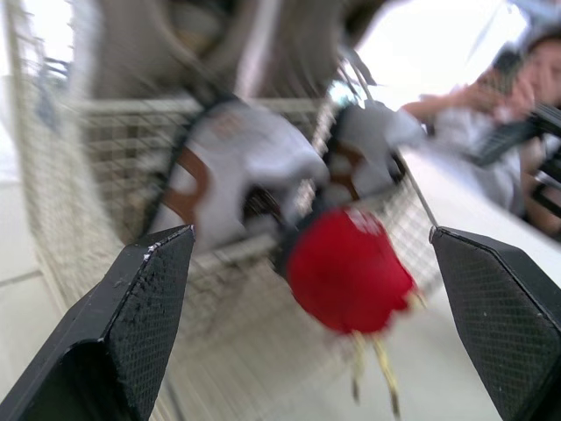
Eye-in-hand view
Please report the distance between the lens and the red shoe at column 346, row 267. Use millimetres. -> That's 160 millimetres.
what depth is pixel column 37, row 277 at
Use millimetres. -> It's 272 millimetres away.
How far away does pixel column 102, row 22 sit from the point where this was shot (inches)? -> The camera is 5.7 inches from pixel column 102, row 22.
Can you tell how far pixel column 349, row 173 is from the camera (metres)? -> It's about 0.254 metres away.
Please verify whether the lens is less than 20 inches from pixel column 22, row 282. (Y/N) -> Y
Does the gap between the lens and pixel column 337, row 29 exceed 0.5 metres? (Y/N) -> N
